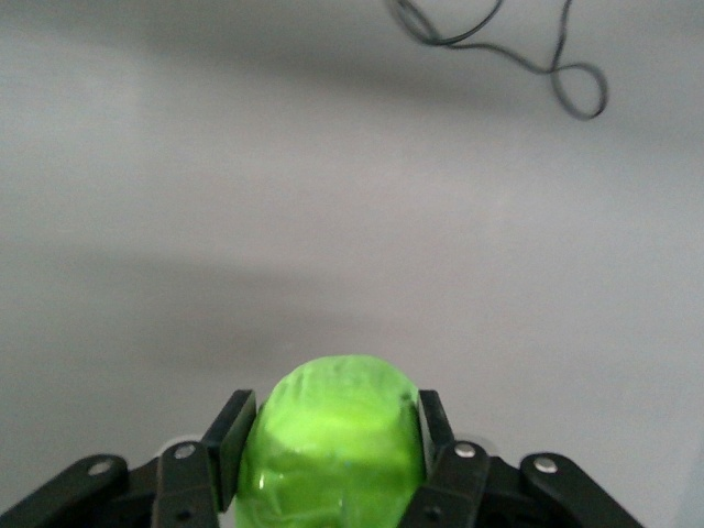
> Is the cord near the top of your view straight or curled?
The cord is curled into loose loops.
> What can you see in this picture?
A shiny, rounded green object sits between the two black fingers of my gripper, with a thin dark cord on a plain pale grey surface beyond.
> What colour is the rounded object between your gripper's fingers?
Bright green
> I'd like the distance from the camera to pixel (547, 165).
It's about 49.3 cm away.
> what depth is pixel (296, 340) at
52.6 cm, roughly.
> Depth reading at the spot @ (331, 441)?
Estimated at 11.9 cm.
